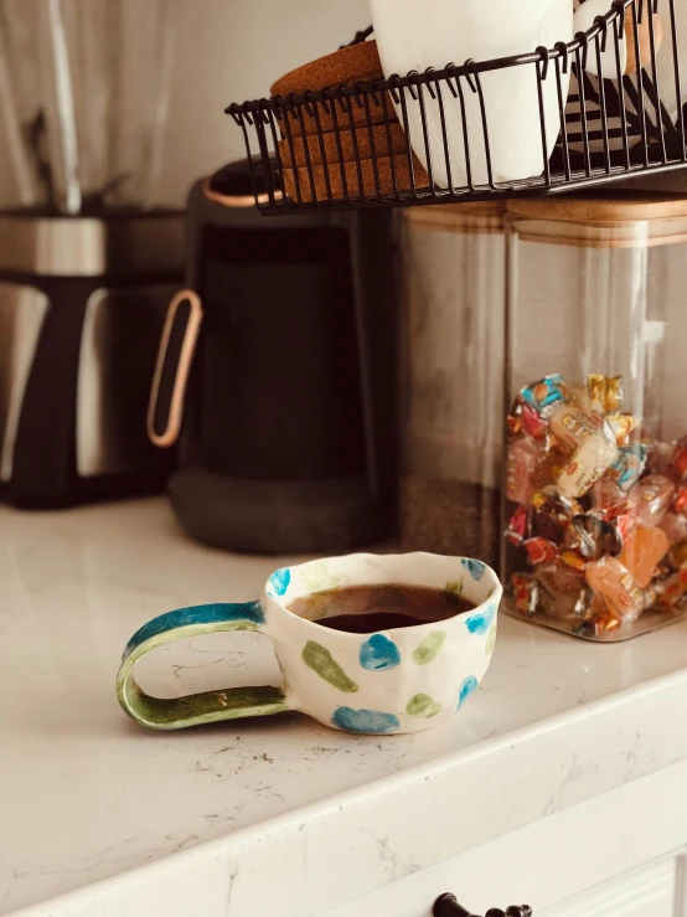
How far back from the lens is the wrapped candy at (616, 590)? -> about 34.3 inches
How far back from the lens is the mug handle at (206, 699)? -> about 30.6 inches
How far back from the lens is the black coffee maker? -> about 39.7 inches
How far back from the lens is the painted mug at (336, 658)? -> about 29.5 inches
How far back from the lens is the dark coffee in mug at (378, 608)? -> about 32.1 inches
